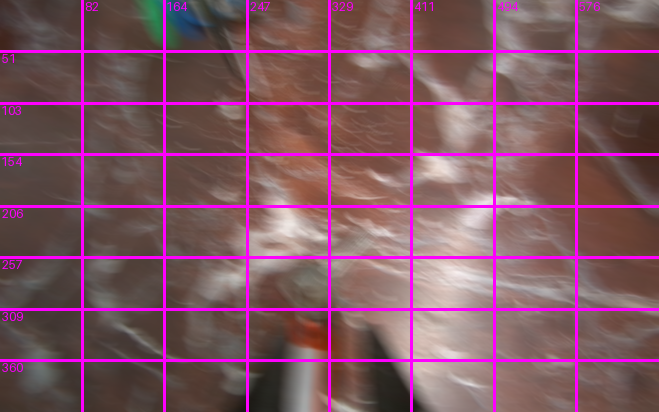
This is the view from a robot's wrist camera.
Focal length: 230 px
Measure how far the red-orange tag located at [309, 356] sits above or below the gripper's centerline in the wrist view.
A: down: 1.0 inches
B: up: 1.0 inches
A: down: 1.0 inches
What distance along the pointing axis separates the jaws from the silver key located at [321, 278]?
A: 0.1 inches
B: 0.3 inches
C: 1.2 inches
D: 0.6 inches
C: 1.2 inches
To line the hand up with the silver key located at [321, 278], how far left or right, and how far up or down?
left: 0.1 inches, up: 0.0 inches
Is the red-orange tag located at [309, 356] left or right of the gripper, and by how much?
left: 0.3 inches
